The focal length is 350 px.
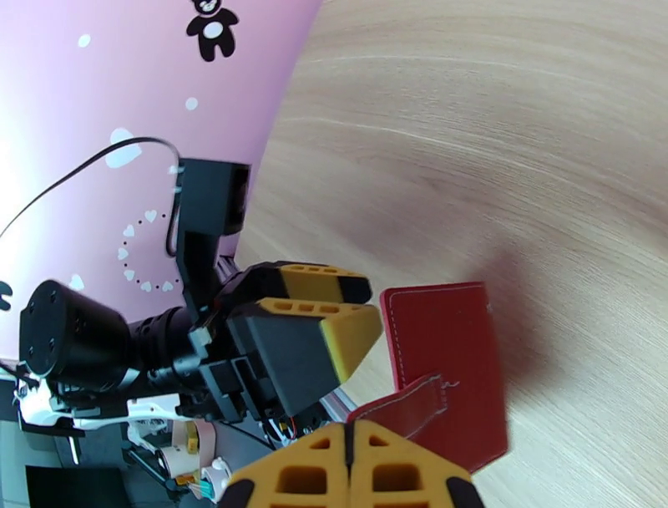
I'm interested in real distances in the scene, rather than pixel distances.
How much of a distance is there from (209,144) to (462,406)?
1.908ft

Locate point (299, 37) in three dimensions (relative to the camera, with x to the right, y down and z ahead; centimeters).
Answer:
(-9.1, -42.3, 55.3)

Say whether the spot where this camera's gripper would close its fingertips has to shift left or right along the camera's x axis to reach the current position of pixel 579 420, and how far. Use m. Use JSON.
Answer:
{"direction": "right", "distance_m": 0.162}

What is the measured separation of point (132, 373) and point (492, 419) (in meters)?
0.221

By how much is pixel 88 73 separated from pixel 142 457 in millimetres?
2548

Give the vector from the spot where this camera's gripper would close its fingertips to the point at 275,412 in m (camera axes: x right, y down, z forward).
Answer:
(-0.042, 0.033, 0.088)

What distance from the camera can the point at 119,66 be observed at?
1.332 ft

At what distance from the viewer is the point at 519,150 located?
0.242m

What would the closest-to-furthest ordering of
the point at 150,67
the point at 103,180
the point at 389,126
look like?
the point at 389,126 → the point at 150,67 → the point at 103,180

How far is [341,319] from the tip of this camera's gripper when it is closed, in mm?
79

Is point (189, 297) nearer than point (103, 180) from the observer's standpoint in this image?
Yes

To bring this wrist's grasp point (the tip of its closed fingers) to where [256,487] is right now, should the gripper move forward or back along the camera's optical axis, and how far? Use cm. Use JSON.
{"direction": "back", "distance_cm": 3.1}

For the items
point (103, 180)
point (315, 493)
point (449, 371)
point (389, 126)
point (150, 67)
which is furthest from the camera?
point (103, 180)

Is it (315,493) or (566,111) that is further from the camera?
(566,111)

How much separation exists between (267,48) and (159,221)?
373mm

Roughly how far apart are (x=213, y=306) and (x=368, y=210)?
21.2 cm

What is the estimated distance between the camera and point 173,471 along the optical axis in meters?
0.614

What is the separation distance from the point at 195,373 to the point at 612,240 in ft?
0.934

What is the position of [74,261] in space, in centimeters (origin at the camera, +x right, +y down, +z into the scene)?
(-50.0, -0.2, 49.0)

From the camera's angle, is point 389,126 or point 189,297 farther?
point 389,126

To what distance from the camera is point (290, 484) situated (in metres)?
0.070

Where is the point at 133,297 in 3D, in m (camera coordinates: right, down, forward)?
(-0.420, 0.067, 0.591)

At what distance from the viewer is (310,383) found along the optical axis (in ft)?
0.550

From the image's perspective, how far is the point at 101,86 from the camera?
1.320ft

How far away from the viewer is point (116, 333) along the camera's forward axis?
17.2 cm

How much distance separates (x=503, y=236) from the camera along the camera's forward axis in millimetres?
252

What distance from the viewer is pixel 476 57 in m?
0.270
